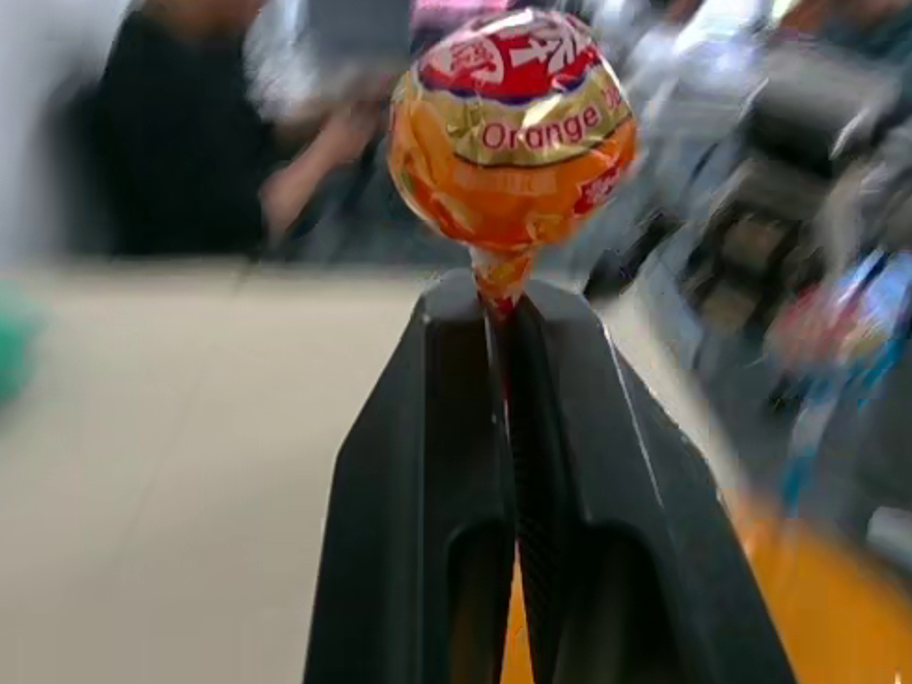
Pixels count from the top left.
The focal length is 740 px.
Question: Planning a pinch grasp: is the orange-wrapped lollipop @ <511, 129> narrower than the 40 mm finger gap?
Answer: Yes

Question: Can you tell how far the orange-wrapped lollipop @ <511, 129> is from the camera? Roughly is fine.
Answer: The camera is 3 in from the orange-wrapped lollipop @ <511, 129>.

